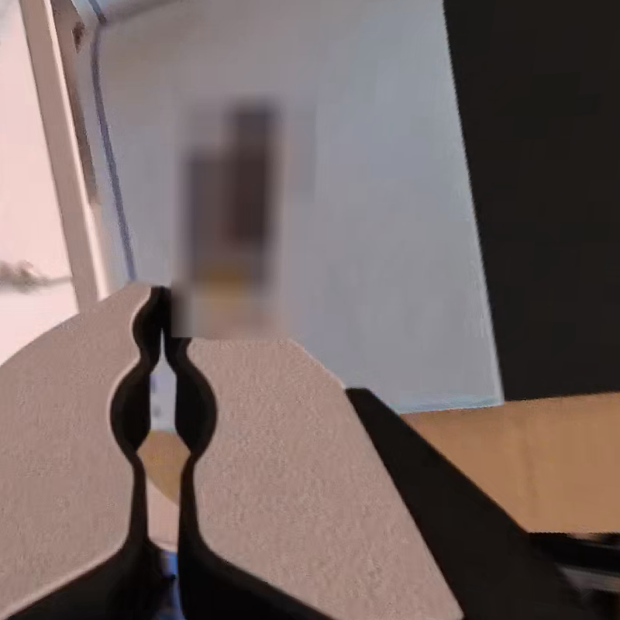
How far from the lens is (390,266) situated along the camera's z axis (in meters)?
0.186

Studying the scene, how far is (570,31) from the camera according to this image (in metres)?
0.175

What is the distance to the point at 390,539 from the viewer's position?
7.6 centimetres

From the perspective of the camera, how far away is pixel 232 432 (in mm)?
87

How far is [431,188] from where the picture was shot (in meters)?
0.182

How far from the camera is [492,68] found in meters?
0.177
